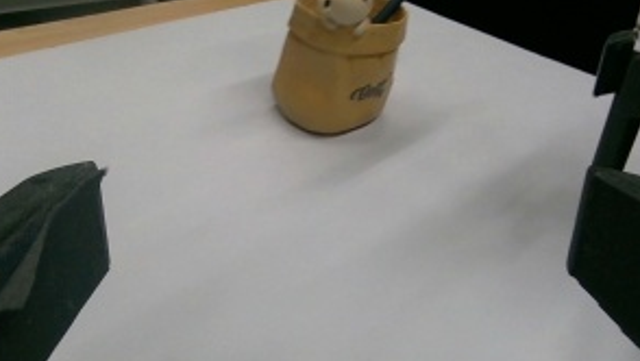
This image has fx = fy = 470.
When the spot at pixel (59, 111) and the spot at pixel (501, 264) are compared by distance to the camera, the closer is the spot at pixel (501, 264).
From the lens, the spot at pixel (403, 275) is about 239 mm away.
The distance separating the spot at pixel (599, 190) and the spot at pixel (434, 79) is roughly 347 mm.
